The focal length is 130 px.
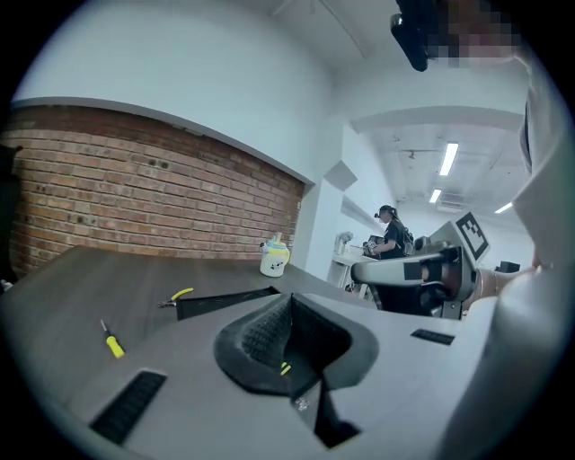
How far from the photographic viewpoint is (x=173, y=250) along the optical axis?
617mm

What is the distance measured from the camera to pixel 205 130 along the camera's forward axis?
0.56 metres

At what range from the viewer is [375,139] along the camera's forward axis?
213.2 centimetres

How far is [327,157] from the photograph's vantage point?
1072mm

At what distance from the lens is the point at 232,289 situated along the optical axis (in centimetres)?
42.5

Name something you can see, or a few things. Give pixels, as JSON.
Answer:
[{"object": "knife", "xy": [285, 367]}]

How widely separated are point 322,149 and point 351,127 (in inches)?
16.16

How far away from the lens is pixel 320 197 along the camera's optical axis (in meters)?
1.11

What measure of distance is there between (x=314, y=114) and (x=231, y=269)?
4.547 ft

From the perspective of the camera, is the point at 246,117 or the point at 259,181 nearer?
the point at 246,117

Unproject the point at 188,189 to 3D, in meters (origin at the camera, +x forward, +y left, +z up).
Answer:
(0.631, 0.552, 0.211)

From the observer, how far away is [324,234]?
1.22 metres

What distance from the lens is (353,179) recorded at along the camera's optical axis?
122.1 centimetres

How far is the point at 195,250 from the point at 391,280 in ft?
2.90

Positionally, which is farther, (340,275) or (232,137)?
(340,275)

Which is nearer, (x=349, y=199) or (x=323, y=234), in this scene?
(x=323, y=234)

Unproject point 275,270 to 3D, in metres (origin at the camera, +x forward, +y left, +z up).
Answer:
(0.611, 0.062, -0.202)

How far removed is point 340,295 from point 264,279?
1.122 ft
